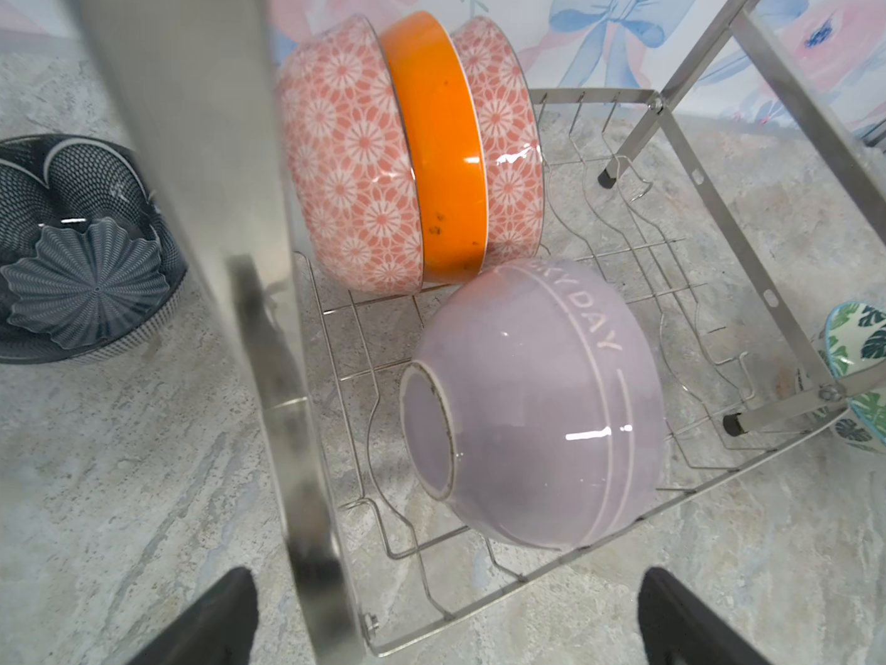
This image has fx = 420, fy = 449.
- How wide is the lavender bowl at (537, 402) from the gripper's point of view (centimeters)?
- 9 cm
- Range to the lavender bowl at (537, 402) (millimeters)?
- 134 mm
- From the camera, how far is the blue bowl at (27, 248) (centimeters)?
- 22 cm
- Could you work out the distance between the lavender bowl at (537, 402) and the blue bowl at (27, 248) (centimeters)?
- 27 cm
